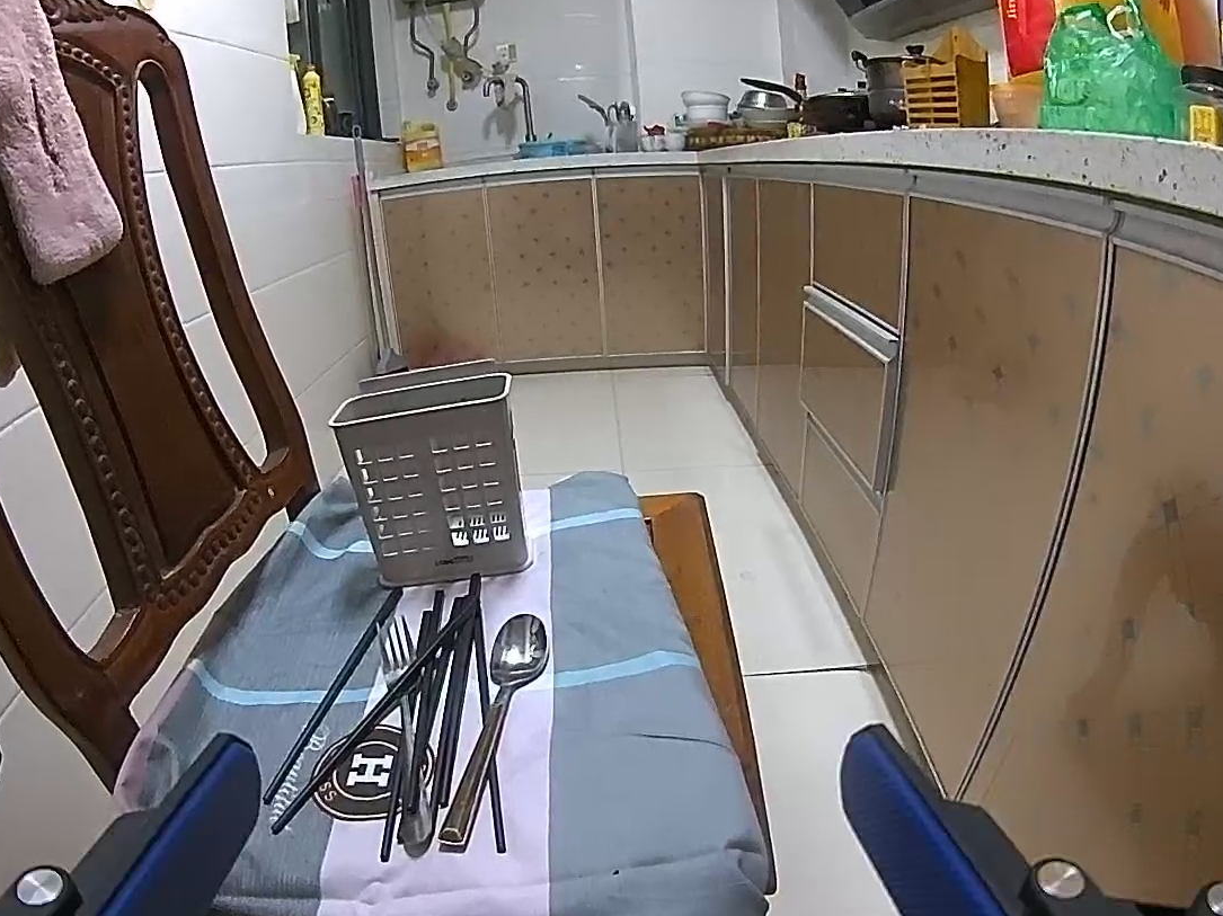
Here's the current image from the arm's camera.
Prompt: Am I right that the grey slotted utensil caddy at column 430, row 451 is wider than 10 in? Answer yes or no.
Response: no

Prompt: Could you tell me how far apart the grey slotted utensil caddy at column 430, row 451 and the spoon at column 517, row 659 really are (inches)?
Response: 7.1 in

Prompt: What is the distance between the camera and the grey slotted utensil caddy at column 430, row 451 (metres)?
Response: The camera is 0.537 m from the grey slotted utensil caddy at column 430, row 451.

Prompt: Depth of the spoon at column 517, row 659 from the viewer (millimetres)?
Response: Looks like 475 mm.

